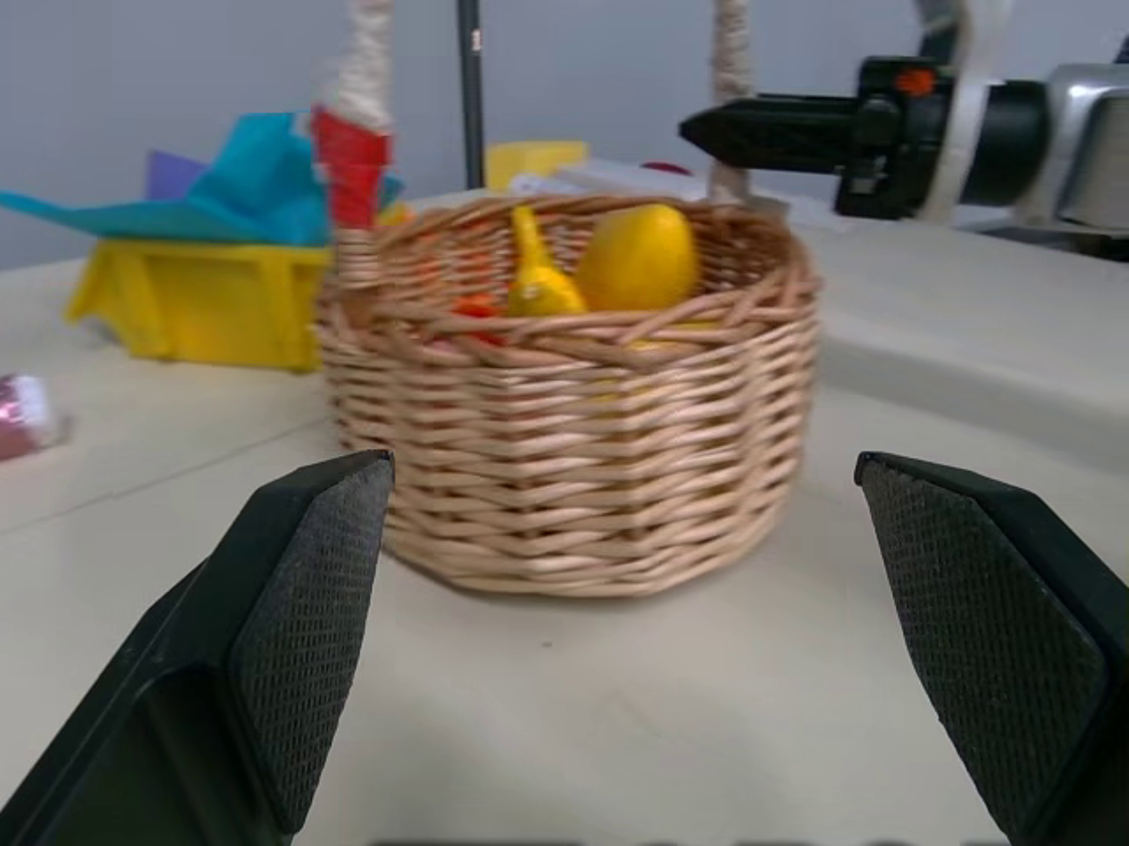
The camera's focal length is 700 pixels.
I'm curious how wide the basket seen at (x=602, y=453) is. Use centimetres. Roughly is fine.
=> 18 centimetres or so.
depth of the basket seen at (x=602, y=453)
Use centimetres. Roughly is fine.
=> That's 22 centimetres.
